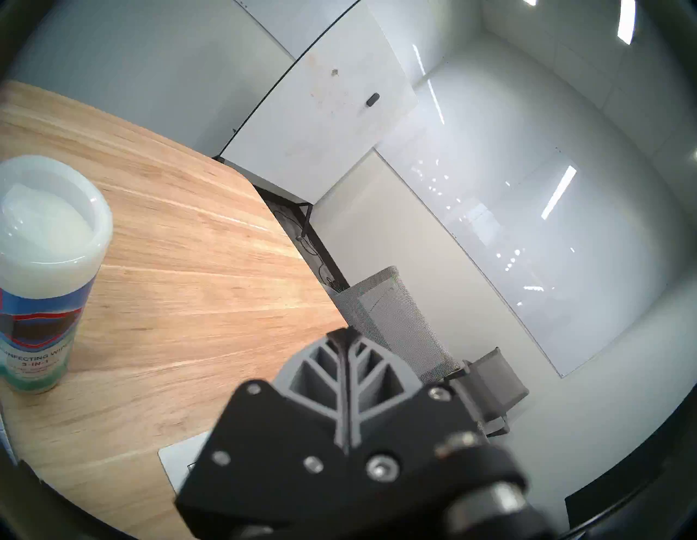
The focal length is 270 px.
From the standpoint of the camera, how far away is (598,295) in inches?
70.29

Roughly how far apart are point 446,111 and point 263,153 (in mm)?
1861

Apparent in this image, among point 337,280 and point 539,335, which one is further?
point 337,280

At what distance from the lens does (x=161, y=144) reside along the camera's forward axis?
661 mm

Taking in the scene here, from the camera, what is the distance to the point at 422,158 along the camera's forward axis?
2605 mm

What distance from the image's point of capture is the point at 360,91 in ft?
6.706

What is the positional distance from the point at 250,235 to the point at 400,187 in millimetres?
2247

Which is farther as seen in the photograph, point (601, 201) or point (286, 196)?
point (286, 196)

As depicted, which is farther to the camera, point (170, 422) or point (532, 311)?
point (532, 311)

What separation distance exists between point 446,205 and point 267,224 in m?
2.052

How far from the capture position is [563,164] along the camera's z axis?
198.8 cm

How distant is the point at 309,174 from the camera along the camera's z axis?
8.341ft

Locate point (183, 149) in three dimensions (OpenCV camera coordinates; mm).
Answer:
(-484, -342, 738)

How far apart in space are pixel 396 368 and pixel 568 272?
101.24 inches

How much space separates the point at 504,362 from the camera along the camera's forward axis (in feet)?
6.569

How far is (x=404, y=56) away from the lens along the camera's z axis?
229.0cm

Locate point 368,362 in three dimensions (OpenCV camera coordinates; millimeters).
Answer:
(9, 37, 97)

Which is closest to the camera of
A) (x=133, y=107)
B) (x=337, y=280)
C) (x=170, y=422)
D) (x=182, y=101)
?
(x=170, y=422)

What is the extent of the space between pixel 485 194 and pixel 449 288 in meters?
0.914

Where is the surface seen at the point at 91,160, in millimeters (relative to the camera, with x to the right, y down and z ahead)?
(-501, -203, 424)

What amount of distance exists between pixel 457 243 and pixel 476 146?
3.105ft

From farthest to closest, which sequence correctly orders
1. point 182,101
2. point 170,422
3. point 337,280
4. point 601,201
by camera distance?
point 337,280 → point 601,201 → point 182,101 → point 170,422

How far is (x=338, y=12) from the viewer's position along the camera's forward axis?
1.676 meters
